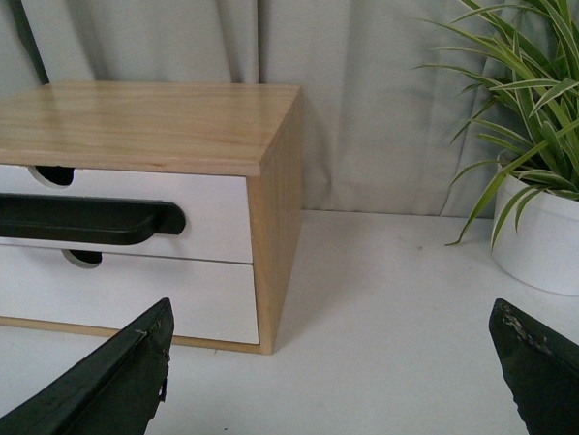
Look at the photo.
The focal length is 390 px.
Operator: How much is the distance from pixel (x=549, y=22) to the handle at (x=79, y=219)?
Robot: 522 millimeters
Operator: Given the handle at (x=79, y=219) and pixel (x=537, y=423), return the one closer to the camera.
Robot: Pixel (x=537, y=423)
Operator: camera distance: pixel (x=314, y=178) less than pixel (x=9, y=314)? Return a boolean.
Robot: False
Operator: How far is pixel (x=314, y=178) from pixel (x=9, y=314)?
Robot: 421 millimeters
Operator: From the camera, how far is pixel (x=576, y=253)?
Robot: 421 millimeters
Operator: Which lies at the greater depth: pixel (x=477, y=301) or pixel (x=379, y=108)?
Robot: Pixel (x=379, y=108)
